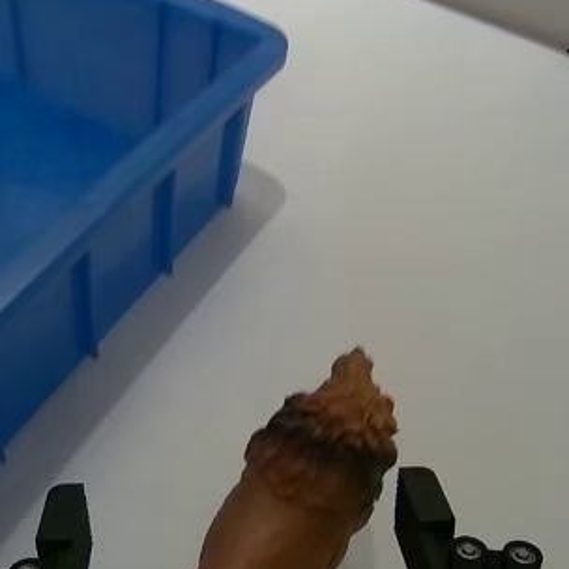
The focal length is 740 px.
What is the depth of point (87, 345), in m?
0.247
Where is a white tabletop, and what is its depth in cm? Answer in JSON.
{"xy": [560, 234], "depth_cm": 32.4}
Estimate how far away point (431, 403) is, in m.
0.259
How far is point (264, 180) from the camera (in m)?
0.326
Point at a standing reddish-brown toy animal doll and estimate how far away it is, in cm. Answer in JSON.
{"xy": [285, 495], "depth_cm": 17.0}
